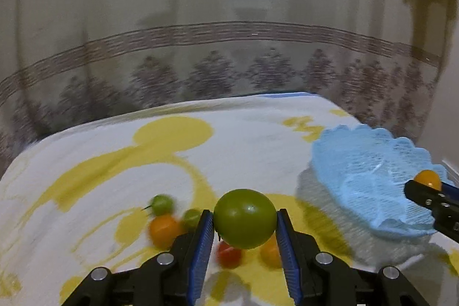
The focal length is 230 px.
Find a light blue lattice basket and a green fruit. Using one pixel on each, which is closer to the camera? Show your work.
Light blue lattice basket: pixel (364, 166), depth ~ 32.3 cm
Green fruit: pixel (246, 218), depth ~ 10.8 cm
Depths: 10.8 < 32.3
Answer: green fruit
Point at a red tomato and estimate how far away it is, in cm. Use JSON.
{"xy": [229, 258], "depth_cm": 20.5}
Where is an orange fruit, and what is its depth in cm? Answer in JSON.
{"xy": [164, 228], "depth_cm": 21.5}
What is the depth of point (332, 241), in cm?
23.3
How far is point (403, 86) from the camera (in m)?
0.77
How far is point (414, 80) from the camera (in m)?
0.74
